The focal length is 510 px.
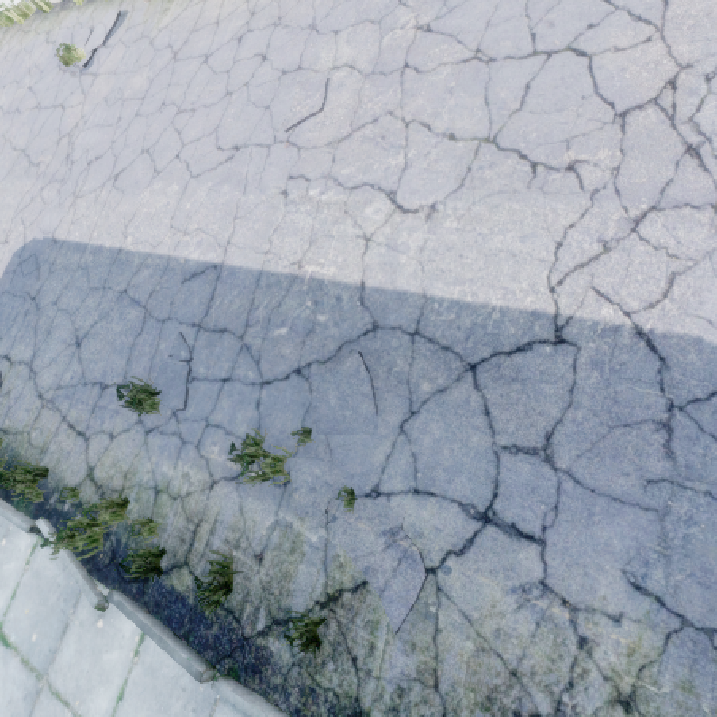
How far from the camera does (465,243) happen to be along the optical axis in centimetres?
434

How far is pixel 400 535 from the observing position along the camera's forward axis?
3913 millimetres

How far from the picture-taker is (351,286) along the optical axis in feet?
15.8

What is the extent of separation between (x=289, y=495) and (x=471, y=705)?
2.01 meters

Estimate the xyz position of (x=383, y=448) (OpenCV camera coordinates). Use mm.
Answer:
(212, 713, 4203)

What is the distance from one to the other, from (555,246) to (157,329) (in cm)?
447

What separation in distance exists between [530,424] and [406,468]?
1.02 metres

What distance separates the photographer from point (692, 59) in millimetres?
3775

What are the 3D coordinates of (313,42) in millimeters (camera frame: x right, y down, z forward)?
(-568, -4046, 6199)

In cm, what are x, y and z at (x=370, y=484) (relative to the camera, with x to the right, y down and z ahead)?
(11, 100, 417)

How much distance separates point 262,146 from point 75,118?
4.89 metres

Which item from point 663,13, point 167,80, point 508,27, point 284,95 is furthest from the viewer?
point 167,80

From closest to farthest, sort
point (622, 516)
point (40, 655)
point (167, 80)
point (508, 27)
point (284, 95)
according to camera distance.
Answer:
point (622, 516) < point (508, 27) < point (40, 655) < point (284, 95) < point (167, 80)

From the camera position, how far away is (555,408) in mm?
3617

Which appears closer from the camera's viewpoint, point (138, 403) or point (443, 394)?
point (443, 394)

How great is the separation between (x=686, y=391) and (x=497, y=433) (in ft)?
4.19

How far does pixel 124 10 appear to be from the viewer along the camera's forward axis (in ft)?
30.2

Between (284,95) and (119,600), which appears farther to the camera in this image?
(284,95)

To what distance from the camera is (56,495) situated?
5.64 meters

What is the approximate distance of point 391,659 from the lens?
3740 millimetres

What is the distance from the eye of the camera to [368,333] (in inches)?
180

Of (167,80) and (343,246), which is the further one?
(167,80)

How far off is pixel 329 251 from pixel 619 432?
122 inches
